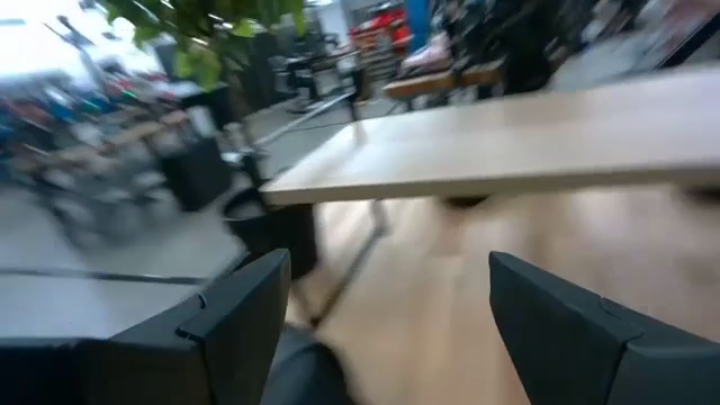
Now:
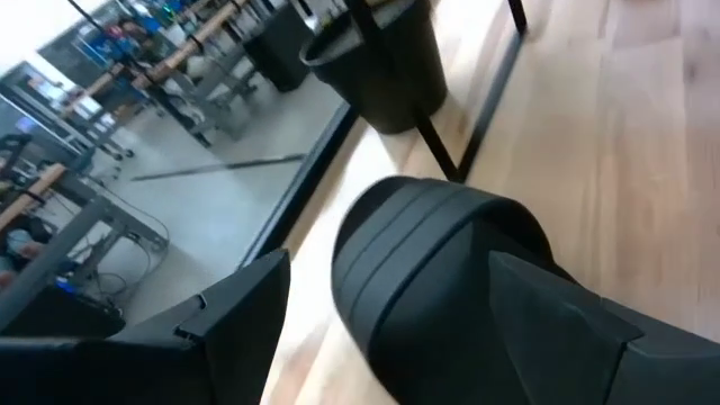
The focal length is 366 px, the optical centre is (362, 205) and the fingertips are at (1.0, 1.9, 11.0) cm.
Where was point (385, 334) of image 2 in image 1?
out of view
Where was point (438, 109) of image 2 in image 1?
[309, 271]
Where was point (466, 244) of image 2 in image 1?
[298, 370]
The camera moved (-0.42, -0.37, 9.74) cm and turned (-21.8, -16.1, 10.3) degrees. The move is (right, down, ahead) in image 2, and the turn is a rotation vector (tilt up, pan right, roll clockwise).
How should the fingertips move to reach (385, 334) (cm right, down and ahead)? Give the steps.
In image 1: out of view, so can't triangulate
Depth: about 14.6 cm
Right of the camera = (x - centre x) * depth / focal length = (385 - 362) * 14.6 / 366 = 0.9 cm
Down from the camera = (y - centre y) * depth / focal length = (334 - 205) * 14.6 / 366 = 5.1 cm
Offset = (right, down, depth) - fingertips = (0.9, 5.1, 14.6) - (1.0, 1.9, 11.0) = (-0.1, 3.2, 3.6) cm
Between the fingers? no
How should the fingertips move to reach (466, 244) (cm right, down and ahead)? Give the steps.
In image 1: (298, 370)
Lens distortion: small
With the camera's turn undone = (298, 370) rotated by (21.8, 16.1, -10.3) degrees = (419, 220)
Shift in x = 419 - 466 = -47 px
Pixels from centre = 419 - 362 = 57 px
Depth = (focal length * move right - pixels from centre * move ahead) / shift = (366 * (-0.42) - 57 * 9.74) / (-47) = (-153.72 - 555.18) / (-47) = -708.9 / (-47) = 15.1 cm
Right of the camera = (x - centre x) * depth / focal length = (466 - 362) * 15.1 / 366 = 4.3 cm
Down from the camera = (y - centre y) * depth / focal length = (244 - 205) * 15.1 / 366 = 1.6 cm
Offset = (right, down, depth) - fingertips = (4.3, 1.6, 15.1) - (1.0, 1.9, 11.0) = (3.3, -0.3, 4.1) cm
Between the fingers? no
